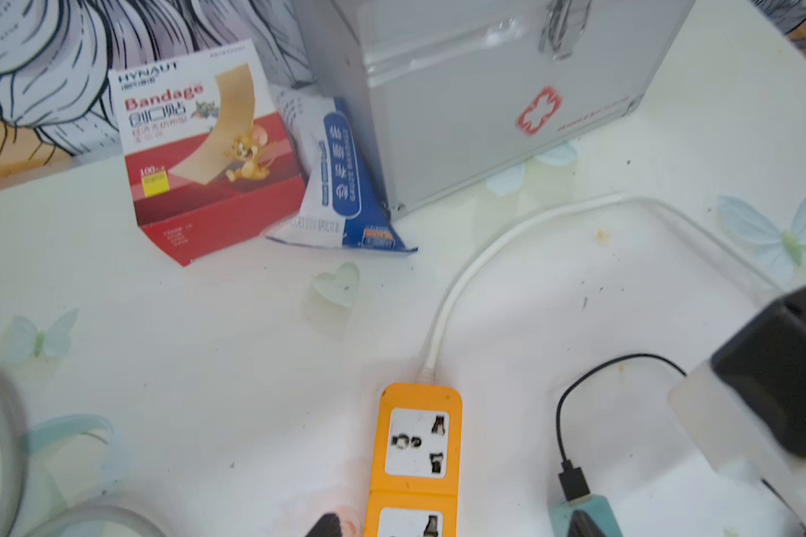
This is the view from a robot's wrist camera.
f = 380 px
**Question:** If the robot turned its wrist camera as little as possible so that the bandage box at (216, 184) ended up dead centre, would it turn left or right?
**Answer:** Left.

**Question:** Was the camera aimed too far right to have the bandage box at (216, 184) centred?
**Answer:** Yes.

